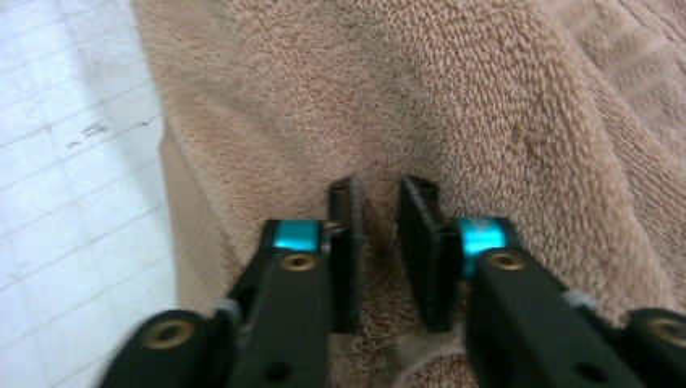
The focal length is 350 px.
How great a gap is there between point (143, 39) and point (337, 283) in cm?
13.8

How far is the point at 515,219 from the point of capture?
9.0 centimetres

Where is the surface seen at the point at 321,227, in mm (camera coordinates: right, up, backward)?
(-5, -8, -81)

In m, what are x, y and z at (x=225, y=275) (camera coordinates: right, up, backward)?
(-0.032, -0.023, -0.097)

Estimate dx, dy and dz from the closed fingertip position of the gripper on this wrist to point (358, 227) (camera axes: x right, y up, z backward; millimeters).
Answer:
(-5, -1, 33)

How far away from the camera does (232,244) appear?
3.85 inches

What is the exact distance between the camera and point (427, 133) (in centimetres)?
9.7

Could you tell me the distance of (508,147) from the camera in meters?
0.091

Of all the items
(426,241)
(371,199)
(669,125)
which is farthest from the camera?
(669,125)

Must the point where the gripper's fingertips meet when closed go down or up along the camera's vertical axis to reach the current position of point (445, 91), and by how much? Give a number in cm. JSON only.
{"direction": "up", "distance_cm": 3.4}

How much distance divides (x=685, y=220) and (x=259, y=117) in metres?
0.144

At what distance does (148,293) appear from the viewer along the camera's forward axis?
0.116 m

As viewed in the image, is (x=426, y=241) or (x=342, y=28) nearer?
(x=426, y=241)

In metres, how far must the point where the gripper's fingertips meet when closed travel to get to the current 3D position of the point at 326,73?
0.047

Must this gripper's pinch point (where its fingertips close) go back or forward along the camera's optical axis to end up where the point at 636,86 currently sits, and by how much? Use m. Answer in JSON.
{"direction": "forward", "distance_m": 0.025}

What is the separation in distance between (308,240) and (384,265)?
0.096ft

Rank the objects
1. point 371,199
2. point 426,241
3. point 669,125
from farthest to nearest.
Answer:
point 669,125 > point 371,199 > point 426,241

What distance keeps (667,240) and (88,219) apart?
188 mm

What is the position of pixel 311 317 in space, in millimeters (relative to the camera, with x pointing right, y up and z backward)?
(-5, -20, -55)

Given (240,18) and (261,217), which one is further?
(240,18)

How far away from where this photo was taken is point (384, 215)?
0.101 meters

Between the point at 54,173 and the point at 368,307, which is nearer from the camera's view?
the point at 368,307

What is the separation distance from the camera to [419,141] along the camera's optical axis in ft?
0.323

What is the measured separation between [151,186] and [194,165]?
0.035m

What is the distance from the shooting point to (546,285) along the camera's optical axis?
0.061m

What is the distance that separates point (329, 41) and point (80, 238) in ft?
0.363

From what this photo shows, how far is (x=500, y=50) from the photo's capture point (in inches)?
3.60
